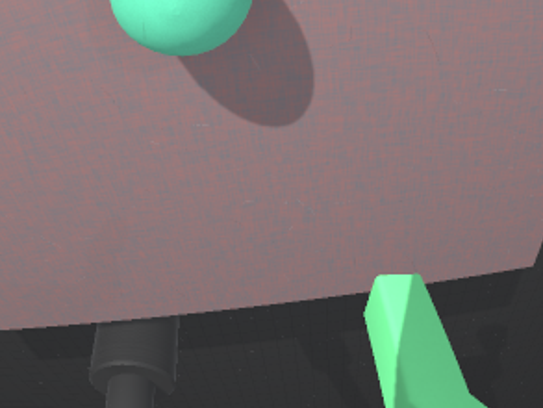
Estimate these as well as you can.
**Report the depth value at pixel (167,115). Give it in millimeters. Use a full sentence.**
In this image, the depth of pixel (167,115) is roughly 308mm.

**how far away is pixel (375,160) from the camera in this shot
Give it in millimeters. Use a full sentence.**
Pixel (375,160) has a depth from the camera of 344mm.

**Depth of pixel (290,101) from the viewer, in millimeters? Use a full sentence.**
Pixel (290,101) sits 308mm from the camera.

**Is pixel (6,338) farther from the camera than pixel (241,293), or is it the other way around? Use a full sentence.**
Between pixel (6,338) and pixel (241,293), the greater distance from the camera belongs to pixel (6,338).

**How far from the camera would you say pixel (212,373) is, in millimeters? Use a full sentence.**
The estimated depth of pixel (212,373) from the camera is 1745mm.

**Estimate how far from the lens pixel (445,286) is. Give it in millimeters. Use a full sentence.**
The estimated depth of pixel (445,286) from the camera is 1501mm.

